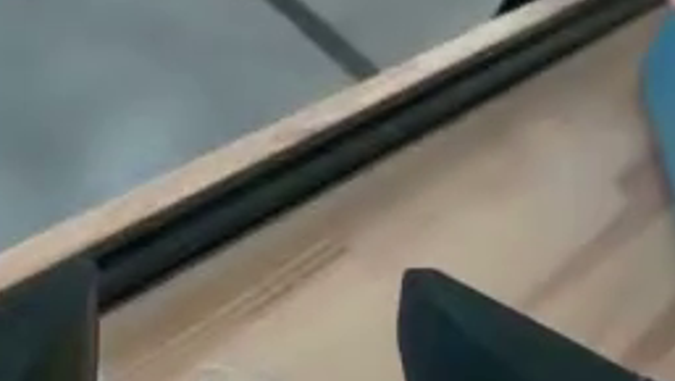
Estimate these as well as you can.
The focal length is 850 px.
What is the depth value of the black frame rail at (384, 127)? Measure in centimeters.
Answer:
41.7
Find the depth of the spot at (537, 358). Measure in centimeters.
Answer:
8.2
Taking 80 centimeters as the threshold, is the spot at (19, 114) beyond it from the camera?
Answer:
Yes
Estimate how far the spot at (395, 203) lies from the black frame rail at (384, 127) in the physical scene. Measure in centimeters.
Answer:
3.8
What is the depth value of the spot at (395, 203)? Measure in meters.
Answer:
0.405
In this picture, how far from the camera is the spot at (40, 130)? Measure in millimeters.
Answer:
1514
